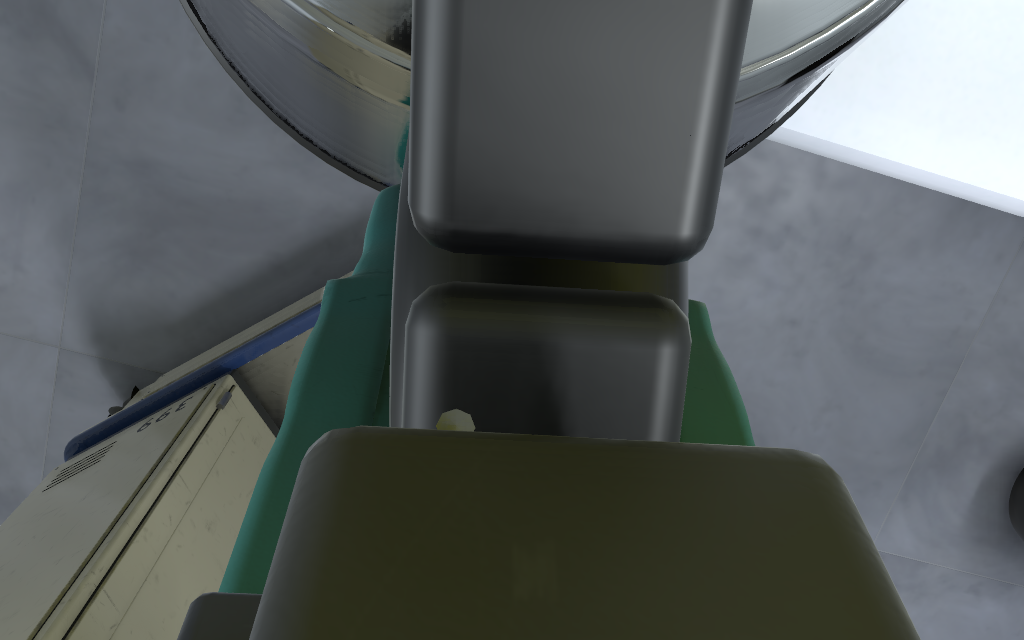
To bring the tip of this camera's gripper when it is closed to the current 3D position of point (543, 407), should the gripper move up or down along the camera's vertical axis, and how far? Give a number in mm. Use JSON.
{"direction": "down", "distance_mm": 24}

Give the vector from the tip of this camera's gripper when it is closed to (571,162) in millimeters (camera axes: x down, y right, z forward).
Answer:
(5, 4, -104)

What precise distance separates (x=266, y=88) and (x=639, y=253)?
10.1cm

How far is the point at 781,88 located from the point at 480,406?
0.162 ft

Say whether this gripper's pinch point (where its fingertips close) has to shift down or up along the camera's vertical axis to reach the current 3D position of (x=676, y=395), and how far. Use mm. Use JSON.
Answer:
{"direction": "down", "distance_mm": 23}

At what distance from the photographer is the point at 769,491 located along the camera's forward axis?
0.05 meters

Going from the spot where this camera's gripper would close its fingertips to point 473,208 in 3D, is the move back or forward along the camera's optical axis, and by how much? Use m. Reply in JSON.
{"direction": "back", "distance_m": 0.103}

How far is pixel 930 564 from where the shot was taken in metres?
1.35

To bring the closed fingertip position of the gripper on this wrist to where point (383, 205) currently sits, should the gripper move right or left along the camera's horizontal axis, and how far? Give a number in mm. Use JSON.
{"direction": "left", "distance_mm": 22}

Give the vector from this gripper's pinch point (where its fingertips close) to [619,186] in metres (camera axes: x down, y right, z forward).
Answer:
(0.007, 0.008, -0.103)

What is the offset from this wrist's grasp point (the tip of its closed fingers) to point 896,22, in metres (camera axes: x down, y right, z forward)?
(-0.102, 0.154, 0.187)

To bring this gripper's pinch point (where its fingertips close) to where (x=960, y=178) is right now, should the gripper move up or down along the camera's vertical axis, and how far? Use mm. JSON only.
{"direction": "up", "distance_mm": 43}

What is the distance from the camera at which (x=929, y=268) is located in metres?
1.19

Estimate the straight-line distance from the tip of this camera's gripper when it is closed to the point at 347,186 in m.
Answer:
1.00

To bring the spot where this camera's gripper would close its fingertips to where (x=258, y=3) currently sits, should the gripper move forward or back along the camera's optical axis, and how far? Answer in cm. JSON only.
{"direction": "back", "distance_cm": 8.0}

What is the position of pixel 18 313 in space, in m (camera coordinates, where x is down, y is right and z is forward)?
(-0.009, -0.656, 1.179)

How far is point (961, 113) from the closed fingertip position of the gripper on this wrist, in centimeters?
28.0

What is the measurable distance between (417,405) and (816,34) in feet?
0.16

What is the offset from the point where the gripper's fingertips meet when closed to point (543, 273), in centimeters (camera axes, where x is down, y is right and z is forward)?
(1.3, 0.3, -8.8)

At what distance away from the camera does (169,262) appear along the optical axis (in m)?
1.16
